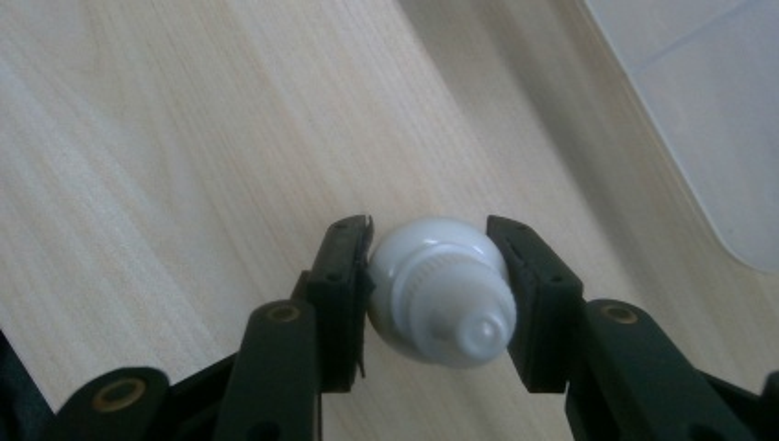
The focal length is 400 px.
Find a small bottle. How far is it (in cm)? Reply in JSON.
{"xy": [441, 309], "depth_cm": 7.2}
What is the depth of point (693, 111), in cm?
14.0
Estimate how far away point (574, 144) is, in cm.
13.6
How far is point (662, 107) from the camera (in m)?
0.139
